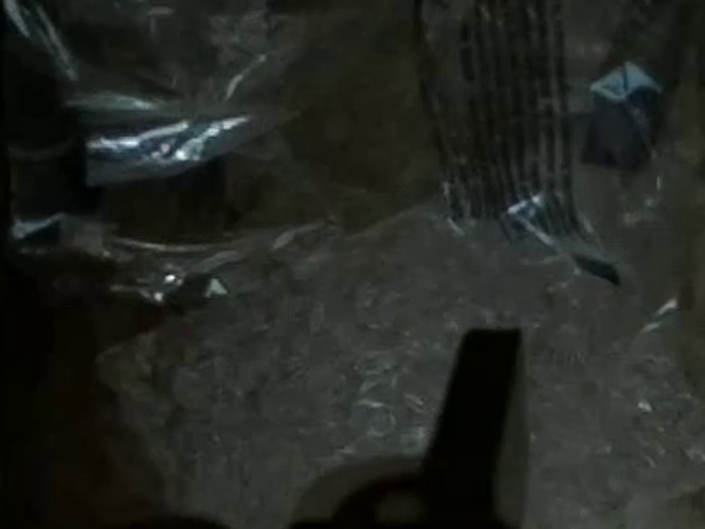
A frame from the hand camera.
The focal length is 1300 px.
<question>Is it the case that point [121, 43] is closer to the camera than point [336, 290]? Yes or no?</question>
<answer>yes</answer>
<question>What distance is point [357, 391] from the camera at, in cm? Roughly is fine.</question>
<answer>28</answer>
<question>Estimate the distance from the camera to point [325, 242]. (Unit: cm) Roughly is fine.</question>
<answer>26</answer>
<question>What's the camera's distance to point [560, 7], in cm? Roughly is fine.</question>
<answer>22</answer>
